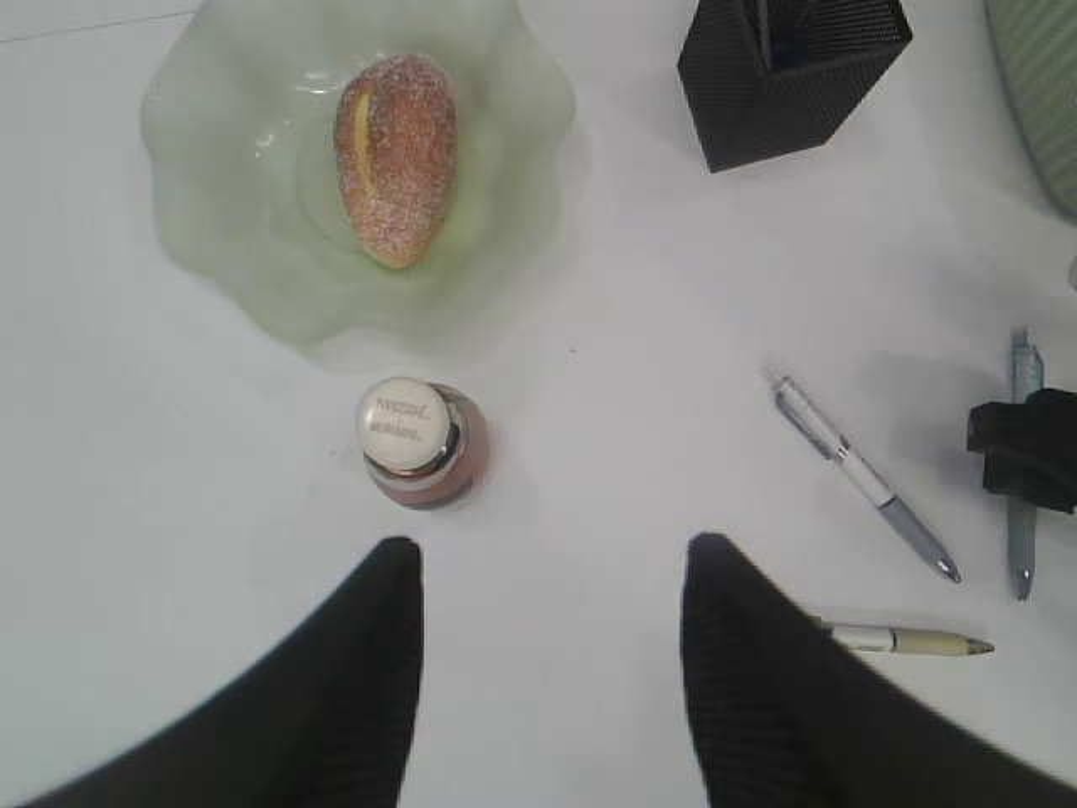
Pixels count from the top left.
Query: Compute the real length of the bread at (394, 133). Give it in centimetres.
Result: 10.9 centimetres
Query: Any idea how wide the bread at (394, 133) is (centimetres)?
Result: 5.9 centimetres
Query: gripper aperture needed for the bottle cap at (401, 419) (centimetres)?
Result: 3.2 centimetres
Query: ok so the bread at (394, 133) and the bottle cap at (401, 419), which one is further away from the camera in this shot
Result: the bread
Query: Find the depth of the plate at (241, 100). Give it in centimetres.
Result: 45.8 centimetres
